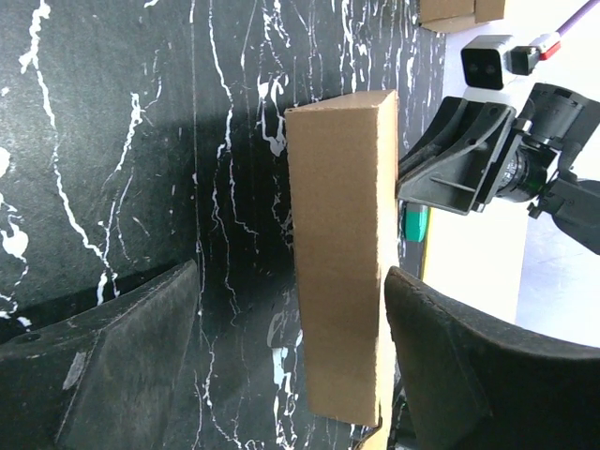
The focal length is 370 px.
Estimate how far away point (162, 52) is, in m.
0.13
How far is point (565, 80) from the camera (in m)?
0.59
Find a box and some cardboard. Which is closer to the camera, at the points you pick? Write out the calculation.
Box: at (444, 16), depth: about 43.6 cm
Cardboard: at (342, 138), depth: about 12.2 cm
Comparison: 12.2 < 43.6
Closer to the camera: cardboard
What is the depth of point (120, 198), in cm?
12.4
